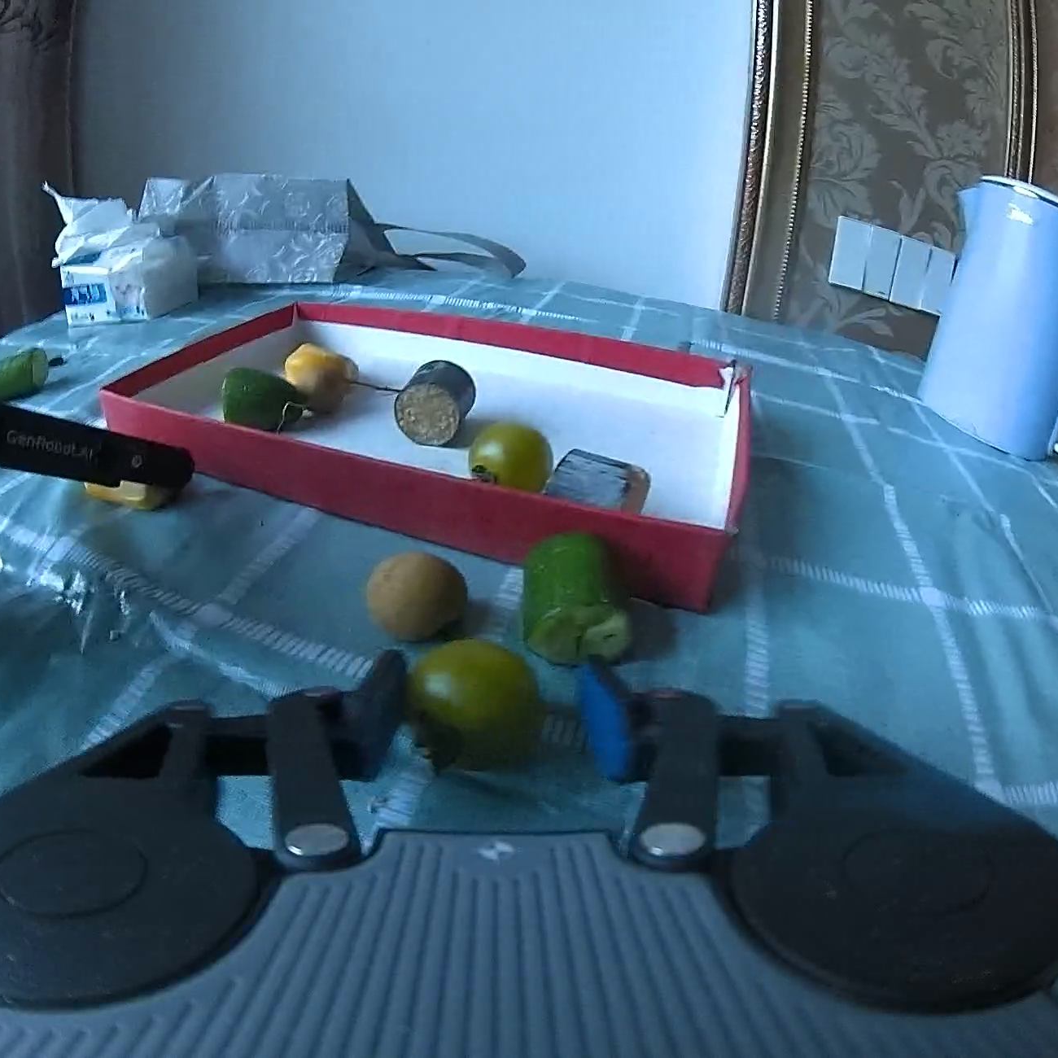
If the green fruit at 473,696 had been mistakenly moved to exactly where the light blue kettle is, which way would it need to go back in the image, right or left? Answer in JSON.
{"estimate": "left"}
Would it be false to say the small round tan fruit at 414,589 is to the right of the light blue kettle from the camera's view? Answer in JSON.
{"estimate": "yes"}
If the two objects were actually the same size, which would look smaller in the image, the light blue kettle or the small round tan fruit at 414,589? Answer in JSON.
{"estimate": "the light blue kettle"}
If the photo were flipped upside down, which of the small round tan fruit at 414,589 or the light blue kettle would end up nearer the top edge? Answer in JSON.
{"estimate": "the small round tan fruit"}
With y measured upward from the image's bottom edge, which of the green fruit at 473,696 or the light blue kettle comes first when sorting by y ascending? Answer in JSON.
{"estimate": "the green fruit"}
